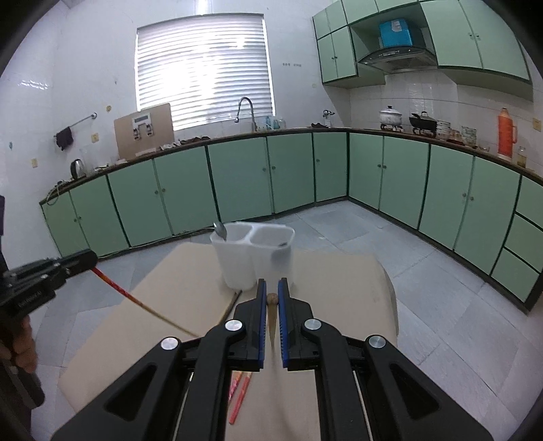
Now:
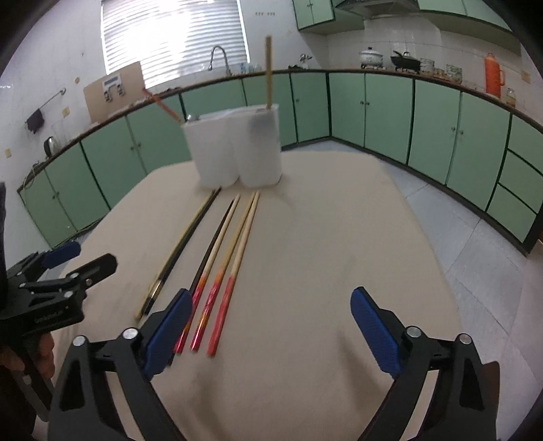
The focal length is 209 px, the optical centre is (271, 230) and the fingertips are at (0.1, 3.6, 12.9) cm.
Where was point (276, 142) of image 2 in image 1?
[290, 266]
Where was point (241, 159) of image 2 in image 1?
[260, 274]
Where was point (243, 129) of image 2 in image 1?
[264, 257]
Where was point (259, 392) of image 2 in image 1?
out of view
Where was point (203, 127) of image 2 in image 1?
[228, 249]
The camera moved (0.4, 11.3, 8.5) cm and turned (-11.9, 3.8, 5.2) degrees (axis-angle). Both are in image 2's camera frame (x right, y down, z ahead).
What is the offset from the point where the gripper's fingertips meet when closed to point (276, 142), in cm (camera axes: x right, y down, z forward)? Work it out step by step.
Match in image 1: (290, 266)
Lens distortion: too large to triangulate
Depth by eye ~ 28.3 cm
Right of the camera ~ 0.7 cm
Down from the camera ~ -12.8 cm
From the fingertips = (right, down, depth) - fingertips = (0.7, -12.8, 28.3) - (0.1, 3.6, 12.9) = (0.6, -16.4, 15.4) cm
If I closed now, would that point be between the fingertips? no
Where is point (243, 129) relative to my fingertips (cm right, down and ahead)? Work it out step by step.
Match in image 1: (264, 257)
Lens distortion: too large to triangulate
Depth by eye ~ 26.0 cm
Right of the camera ~ -3.9 cm
Down from the camera ~ -13.9 cm
From the fingertips = (right, down, depth) - fingertips = (-3.9, -13.9, 26.0) - (0.1, 3.6, 12.9) = (-4.0, -17.5, 13.1) cm
If I closed now, would that point be between the fingertips? no
